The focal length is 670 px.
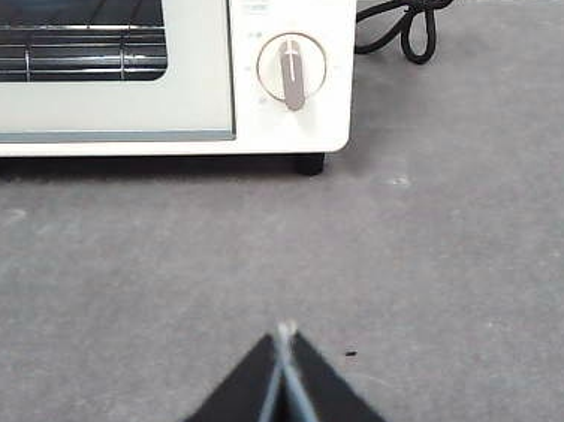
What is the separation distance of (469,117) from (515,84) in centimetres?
8.0

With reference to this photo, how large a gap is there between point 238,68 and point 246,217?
0.268 ft

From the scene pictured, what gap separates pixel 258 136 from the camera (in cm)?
37.9

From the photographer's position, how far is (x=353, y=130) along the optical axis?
468mm

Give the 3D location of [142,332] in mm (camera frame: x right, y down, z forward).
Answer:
(-62, 54, 300)

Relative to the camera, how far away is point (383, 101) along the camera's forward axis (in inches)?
20.06

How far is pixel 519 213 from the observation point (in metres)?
0.384

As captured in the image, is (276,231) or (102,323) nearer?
(102,323)

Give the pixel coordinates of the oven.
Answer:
(81, 5)

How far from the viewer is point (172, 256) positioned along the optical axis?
347 mm

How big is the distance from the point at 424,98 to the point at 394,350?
0.274 meters

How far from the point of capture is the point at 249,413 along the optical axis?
94mm

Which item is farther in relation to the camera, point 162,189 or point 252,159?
point 252,159

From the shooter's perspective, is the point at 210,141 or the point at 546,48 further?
the point at 546,48

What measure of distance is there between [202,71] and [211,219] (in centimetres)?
8.1

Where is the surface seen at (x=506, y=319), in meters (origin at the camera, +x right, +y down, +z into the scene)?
(0.103, 0.050, 0.309)

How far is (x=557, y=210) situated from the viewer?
0.387m

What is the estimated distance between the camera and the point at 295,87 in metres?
0.354
